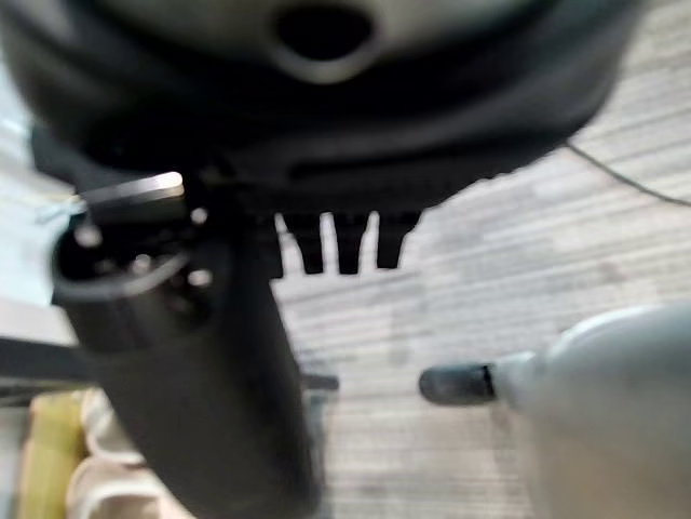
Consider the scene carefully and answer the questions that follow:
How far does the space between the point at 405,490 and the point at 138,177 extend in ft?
1.98

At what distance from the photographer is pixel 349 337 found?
0.64m

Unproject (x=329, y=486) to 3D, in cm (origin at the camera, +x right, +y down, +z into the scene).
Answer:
(-2.6, 37.6, 57.0)

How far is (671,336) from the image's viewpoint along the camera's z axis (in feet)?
0.48

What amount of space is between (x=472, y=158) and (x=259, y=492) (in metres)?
0.10

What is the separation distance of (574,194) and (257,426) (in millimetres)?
638

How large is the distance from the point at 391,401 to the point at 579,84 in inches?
22.66

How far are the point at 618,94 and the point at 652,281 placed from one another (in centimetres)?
33.6

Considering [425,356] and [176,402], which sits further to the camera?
[425,356]

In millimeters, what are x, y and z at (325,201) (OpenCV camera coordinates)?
(-4, -15, 71)

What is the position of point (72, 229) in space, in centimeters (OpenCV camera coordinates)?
(-5.4, -0.8, 6.5)

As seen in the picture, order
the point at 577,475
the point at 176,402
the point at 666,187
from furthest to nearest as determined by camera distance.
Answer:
the point at 666,187, the point at 577,475, the point at 176,402

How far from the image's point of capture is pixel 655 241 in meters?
0.48

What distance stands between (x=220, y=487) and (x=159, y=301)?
0.06 metres

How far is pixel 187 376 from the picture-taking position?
0.07 metres

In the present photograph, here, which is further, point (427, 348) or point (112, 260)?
point (427, 348)

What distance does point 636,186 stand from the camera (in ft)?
1.69

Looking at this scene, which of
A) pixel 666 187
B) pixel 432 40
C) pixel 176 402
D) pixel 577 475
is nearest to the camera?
pixel 432 40

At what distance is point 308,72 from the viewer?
4.8 centimetres

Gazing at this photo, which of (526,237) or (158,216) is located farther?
(526,237)

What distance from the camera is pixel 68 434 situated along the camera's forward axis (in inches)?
14.33

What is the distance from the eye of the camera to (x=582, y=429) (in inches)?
7.63

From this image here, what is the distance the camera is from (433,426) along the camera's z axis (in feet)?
1.74
